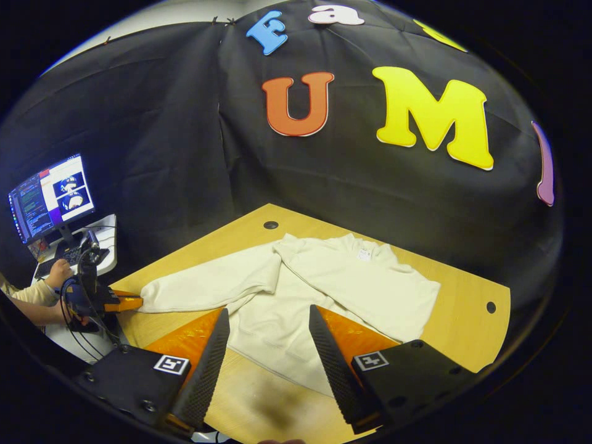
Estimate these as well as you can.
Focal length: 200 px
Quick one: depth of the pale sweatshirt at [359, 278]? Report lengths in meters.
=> About 0.481 meters.
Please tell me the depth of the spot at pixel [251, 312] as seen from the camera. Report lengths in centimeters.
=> The camera is 36.5 centimeters from the spot at pixel [251, 312].
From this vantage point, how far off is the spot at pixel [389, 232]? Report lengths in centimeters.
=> Looks like 63.0 centimeters.
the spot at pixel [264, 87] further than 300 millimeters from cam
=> Yes
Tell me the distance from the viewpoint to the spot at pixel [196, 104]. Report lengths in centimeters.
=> I'd estimate 70.3 centimeters.
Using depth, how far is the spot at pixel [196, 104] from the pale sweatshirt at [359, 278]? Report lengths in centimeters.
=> Approximately 104.6 centimeters.
